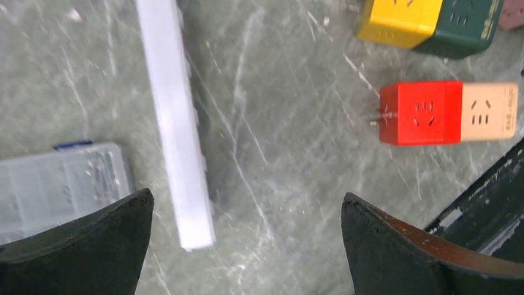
To push the red cube plug away from the long white power strip, should I put my hand on the right or left side of the red cube plug, as seen from the camera?
Answer: Left
Asked to hand over the left-hand one of the two as seen in the picture, which would you give, the long white power strip or the red cube plug?
Answer: The long white power strip
